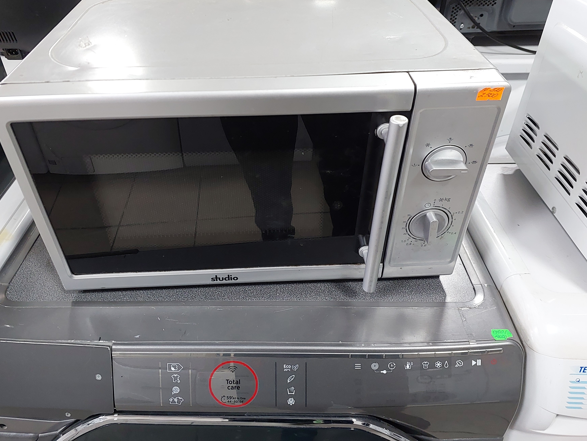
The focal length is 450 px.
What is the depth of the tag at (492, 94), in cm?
39.4
